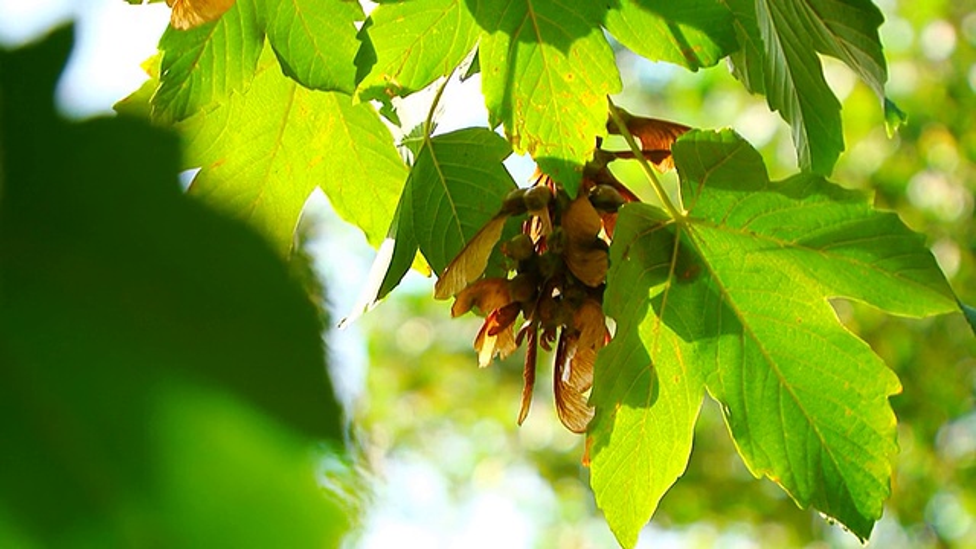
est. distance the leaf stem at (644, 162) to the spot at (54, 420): 31.1 centimeters
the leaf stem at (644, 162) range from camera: 56.2 centimeters
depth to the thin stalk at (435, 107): 58.3 centimeters
